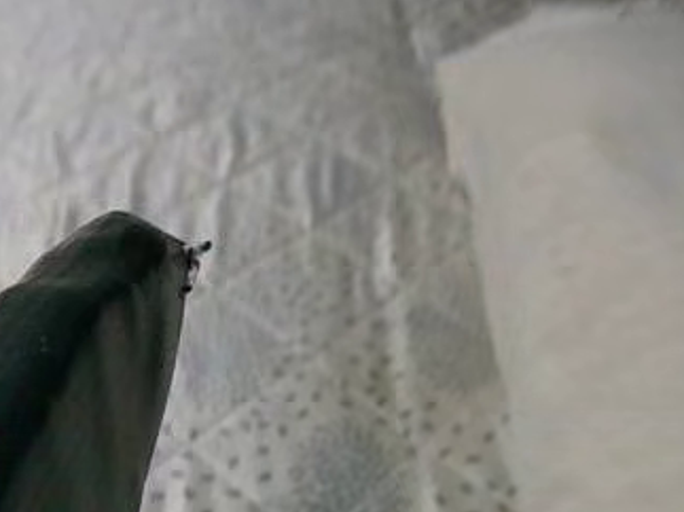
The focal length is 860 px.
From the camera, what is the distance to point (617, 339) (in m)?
0.394

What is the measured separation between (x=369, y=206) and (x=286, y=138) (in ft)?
0.406

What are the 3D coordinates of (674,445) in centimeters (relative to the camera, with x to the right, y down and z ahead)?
(13.1, 7.4, 33.3)

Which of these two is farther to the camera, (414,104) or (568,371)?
(414,104)

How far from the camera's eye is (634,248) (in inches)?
16.49

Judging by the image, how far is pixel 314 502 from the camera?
0.494 m

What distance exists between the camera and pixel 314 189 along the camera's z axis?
712 mm

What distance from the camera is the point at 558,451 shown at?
0.391 metres

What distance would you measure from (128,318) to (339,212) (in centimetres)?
60.5

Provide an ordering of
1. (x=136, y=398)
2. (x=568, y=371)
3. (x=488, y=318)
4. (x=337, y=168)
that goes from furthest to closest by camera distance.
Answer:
1. (x=337, y=168)
2. (x=488, y=318)
3. (x=568, y=371)
4. (x=136, y=398)

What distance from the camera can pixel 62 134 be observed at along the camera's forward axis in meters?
0.790

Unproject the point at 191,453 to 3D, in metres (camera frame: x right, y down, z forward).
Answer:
(-0.087, 0.117, 0.521)

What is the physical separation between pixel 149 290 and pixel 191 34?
0.876 m

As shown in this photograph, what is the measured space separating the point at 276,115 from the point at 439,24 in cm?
23.9

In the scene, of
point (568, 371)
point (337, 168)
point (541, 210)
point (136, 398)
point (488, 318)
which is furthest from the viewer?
point (337, 168)

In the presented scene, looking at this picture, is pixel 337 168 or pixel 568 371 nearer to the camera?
pixel 568 371

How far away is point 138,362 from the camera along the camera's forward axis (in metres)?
0.087

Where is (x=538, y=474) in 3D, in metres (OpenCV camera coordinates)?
(0.093, 0.102, 0.402)

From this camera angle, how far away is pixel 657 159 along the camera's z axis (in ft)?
1.458

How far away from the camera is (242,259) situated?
65.0 cm

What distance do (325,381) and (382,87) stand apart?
0.364 m

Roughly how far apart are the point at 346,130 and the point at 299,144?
46 mm
